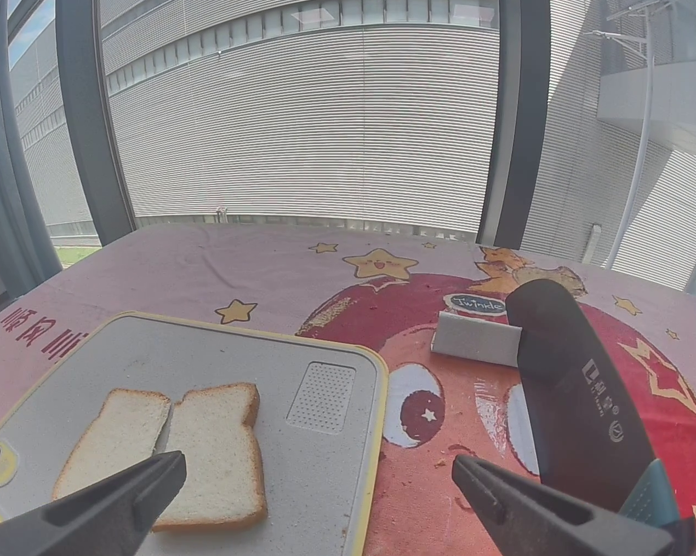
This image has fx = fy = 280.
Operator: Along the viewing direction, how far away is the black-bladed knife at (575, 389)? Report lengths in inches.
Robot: The depth is 4.4 in.
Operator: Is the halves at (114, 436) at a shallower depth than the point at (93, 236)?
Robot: Yes
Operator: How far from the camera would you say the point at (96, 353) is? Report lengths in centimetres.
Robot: About 17.4 cm.
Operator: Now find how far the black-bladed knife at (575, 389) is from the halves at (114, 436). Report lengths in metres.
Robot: About 0.229 m.
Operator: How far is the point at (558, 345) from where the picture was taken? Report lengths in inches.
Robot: 5.3 in.
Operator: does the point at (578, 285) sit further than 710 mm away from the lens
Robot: No
